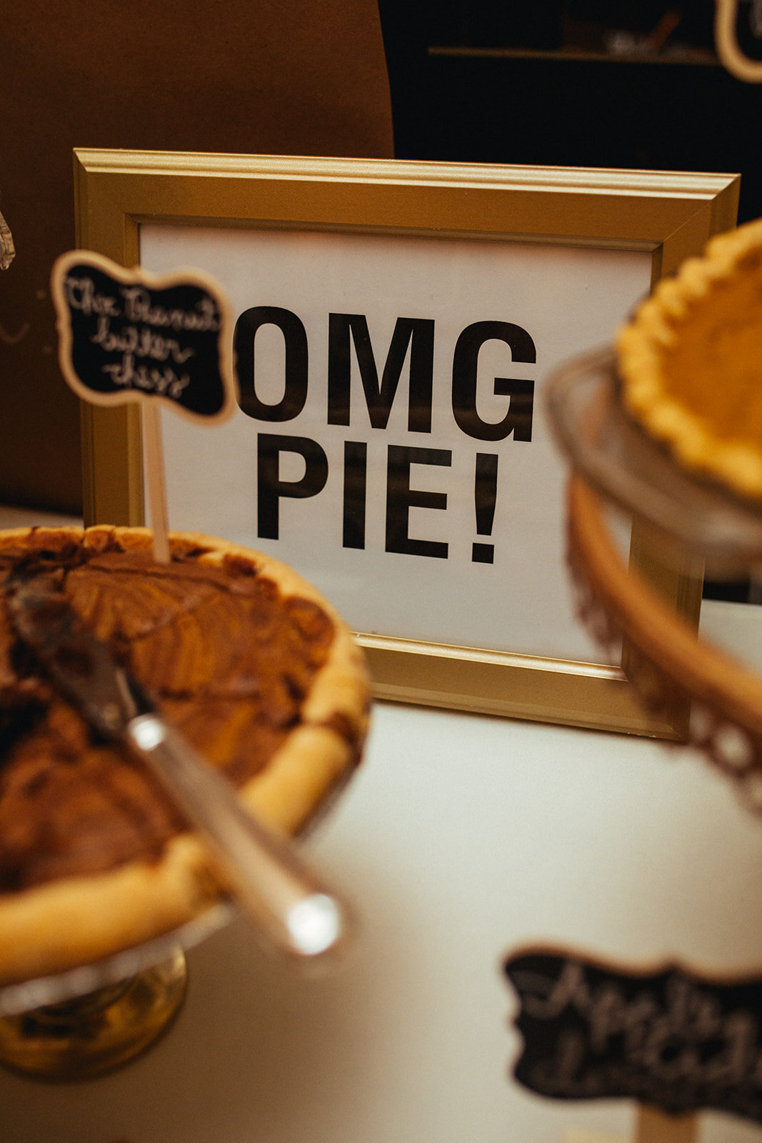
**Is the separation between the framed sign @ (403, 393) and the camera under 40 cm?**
Nope

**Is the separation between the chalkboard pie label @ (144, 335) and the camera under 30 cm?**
Nope

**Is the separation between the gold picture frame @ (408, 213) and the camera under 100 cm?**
Yep

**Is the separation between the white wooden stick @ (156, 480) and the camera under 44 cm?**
Nope

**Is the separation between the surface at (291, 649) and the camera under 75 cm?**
Yep

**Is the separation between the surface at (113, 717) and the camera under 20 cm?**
Nope

